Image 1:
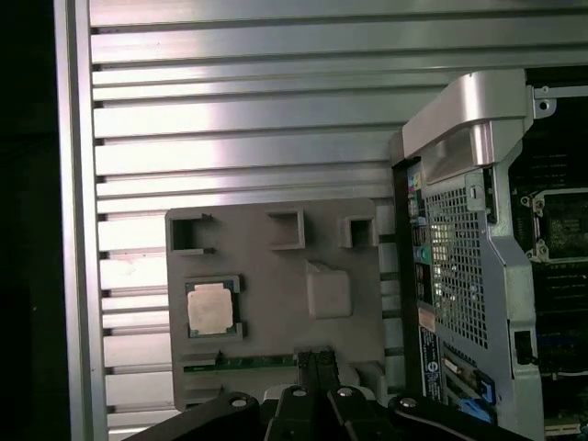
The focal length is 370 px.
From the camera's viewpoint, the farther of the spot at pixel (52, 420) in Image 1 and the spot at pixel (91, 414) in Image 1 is the spot at pixel (52, 420) in Image 1.
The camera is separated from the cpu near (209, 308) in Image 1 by 35.8 centimeters.
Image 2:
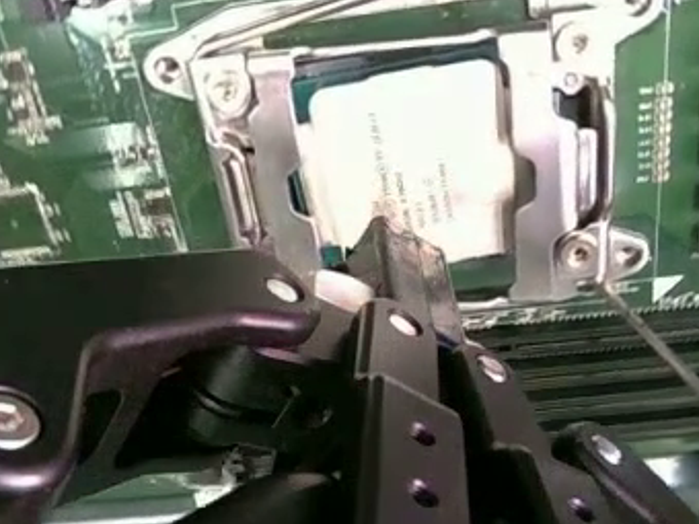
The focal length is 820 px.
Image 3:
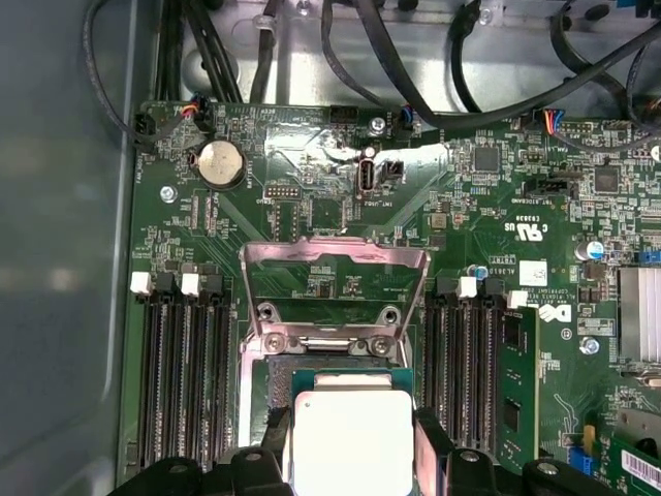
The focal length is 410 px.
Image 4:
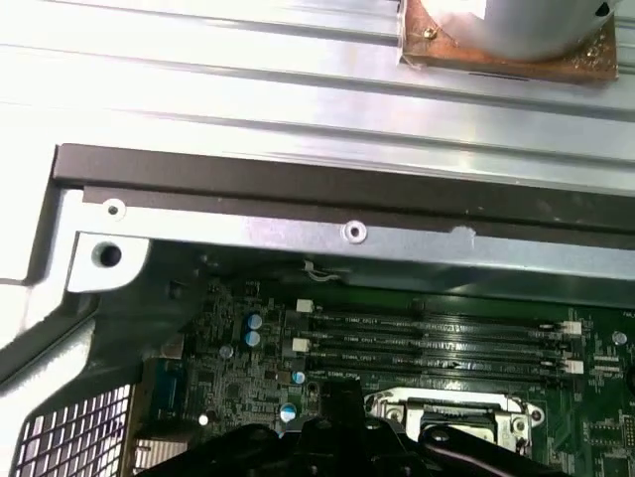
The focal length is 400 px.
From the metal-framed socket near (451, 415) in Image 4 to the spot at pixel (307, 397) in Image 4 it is 7.9 centimeters.
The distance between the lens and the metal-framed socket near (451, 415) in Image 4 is 21.2 centimeters.
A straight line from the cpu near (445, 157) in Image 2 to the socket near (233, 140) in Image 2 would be 4.5 centimeters long.
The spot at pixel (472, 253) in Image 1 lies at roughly 25.2 centimeters from the camera.
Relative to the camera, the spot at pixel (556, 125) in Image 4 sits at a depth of 27.9 centimeters.
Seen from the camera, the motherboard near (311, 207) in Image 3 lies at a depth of 18.8 centimeters.
